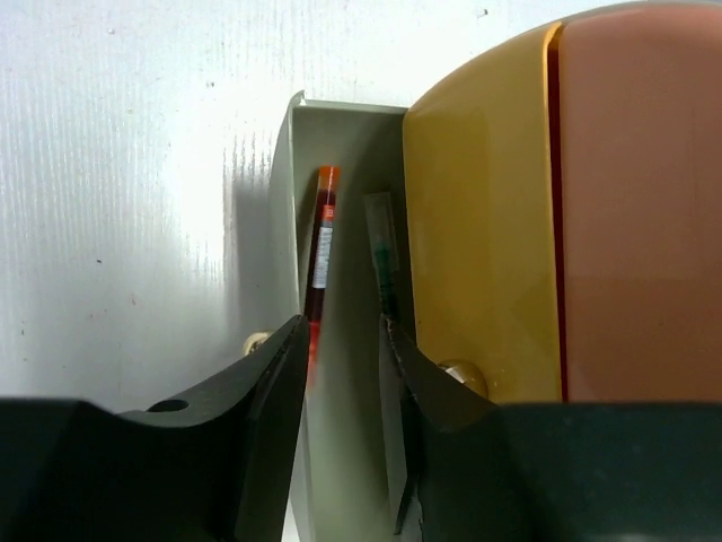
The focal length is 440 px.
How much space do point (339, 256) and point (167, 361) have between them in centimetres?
11.3

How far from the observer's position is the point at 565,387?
121 millimetres

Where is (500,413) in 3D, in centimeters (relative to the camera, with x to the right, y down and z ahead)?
(1.1, 1.1, 3.5)

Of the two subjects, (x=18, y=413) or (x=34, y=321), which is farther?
(x=34, y=321)

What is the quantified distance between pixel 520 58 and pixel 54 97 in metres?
0.23

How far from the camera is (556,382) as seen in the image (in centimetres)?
12.2

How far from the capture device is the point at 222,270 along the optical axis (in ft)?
0.84

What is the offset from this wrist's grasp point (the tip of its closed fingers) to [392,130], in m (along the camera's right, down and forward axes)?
(0.020, -0.081, 0.044)

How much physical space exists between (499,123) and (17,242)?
23.2 centimetres

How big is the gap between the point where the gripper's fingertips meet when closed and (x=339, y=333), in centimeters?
8.9

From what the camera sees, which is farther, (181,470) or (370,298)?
(370,298)

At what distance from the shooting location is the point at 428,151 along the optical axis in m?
0.17

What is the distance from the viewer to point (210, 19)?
0.808ft

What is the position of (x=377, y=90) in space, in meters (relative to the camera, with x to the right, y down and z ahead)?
(0.010, -0.121, 0.284)

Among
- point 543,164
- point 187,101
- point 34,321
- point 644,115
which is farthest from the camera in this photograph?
point 187,101

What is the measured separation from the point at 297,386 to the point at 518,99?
0.10 metres

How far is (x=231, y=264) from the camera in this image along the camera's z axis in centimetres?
25.7

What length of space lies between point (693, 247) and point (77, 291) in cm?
25.8

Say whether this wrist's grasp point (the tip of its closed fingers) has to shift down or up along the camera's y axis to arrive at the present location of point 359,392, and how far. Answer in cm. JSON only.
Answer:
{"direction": "down", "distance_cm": 4.6}

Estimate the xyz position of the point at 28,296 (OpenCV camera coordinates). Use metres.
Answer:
(-0.168, 0.009, 0.221)

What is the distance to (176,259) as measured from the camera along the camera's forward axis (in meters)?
0.25

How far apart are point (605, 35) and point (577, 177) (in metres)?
0.03

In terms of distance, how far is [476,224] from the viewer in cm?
14.5

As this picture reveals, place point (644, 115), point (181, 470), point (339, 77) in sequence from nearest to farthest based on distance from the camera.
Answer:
point (181, 470) → point (644, 115) → point (339, 77)

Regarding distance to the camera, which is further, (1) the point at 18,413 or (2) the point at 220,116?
(2) the point at 220,116

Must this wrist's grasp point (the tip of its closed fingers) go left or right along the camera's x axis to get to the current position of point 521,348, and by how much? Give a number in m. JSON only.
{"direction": "right", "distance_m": 0.054}

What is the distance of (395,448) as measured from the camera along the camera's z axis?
89mm
